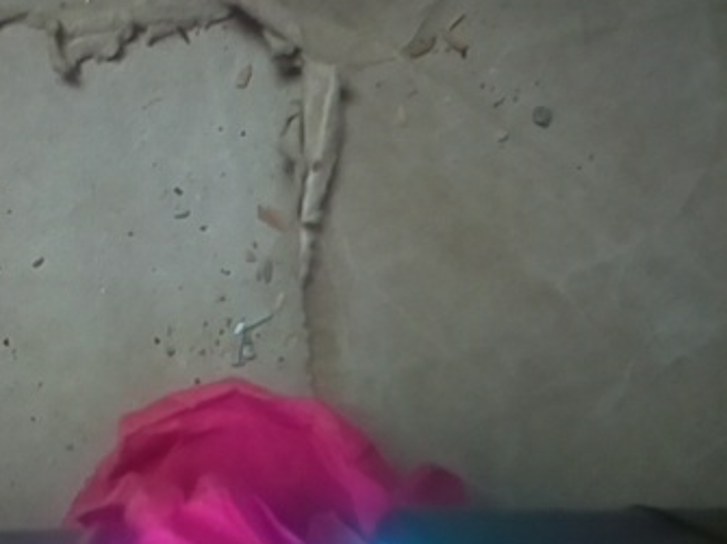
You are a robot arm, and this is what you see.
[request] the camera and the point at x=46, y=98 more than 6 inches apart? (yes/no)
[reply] no
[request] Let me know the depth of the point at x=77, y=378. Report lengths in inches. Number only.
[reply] 3.3
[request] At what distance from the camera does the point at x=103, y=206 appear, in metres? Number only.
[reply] 0.084
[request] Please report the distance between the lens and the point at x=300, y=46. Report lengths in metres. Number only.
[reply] 0.088
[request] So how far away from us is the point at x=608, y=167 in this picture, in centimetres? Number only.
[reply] 9.7
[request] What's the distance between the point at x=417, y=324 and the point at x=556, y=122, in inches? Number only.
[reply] 1.2
